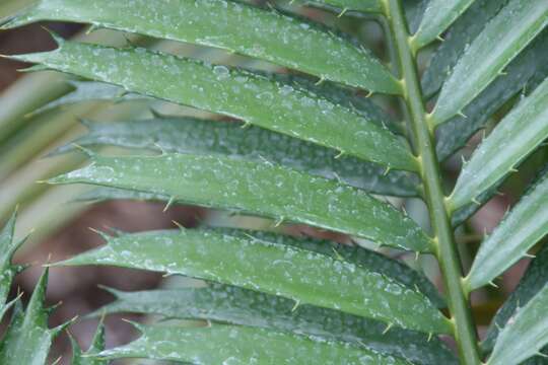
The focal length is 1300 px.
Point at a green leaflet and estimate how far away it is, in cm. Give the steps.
Location: (232, 97)
Edges: (19, 55), (412, 155)
Size in pixels = √((412 − 19)² + (155 − 55)²) = 406 px
True size ≈ 14.5 cm
Depth = focal length × true size / size in pixels = 1300 × 14.5 / 406 = 46.4 cm
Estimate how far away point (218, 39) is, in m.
0.46
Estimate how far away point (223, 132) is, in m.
0.51
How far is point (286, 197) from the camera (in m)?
0.46
